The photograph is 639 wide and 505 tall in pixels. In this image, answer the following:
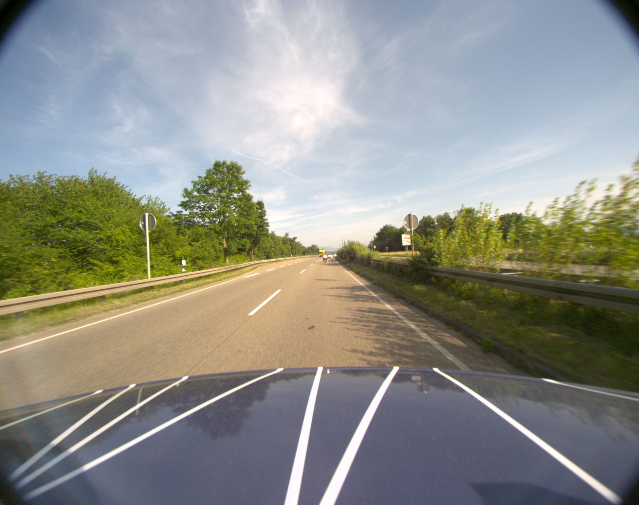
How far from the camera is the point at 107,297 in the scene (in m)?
6.98

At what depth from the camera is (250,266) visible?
28069 mm

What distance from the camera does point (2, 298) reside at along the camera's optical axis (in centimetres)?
752

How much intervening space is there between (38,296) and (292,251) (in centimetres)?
6821

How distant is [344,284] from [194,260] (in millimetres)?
13242

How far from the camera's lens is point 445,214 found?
242 feet

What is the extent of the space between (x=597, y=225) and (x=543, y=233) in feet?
3.18

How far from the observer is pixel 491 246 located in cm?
592

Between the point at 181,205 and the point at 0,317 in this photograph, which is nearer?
the point at 0,317

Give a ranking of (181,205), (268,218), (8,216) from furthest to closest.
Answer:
(268,218) → (181,205) → (8,216)

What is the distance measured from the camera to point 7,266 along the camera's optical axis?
737 centimetres

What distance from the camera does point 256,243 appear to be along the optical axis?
36.2 metres

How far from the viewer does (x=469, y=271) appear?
639cm

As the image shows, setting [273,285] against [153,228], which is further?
[273,285]

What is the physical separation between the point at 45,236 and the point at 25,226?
17943 millimetres

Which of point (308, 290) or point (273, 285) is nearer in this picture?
point (308, 290)

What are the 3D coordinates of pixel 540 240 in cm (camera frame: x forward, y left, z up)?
(398, -388, 26)

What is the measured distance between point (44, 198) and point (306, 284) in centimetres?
2711

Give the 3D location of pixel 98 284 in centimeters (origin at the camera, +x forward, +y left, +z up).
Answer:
(1046, 1034, -136)

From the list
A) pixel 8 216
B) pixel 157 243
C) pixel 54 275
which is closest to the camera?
pixel 8 216

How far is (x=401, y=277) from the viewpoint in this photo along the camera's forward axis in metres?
10.5

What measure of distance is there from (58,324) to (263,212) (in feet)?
103

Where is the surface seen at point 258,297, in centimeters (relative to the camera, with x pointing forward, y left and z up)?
(886, 245, -166)
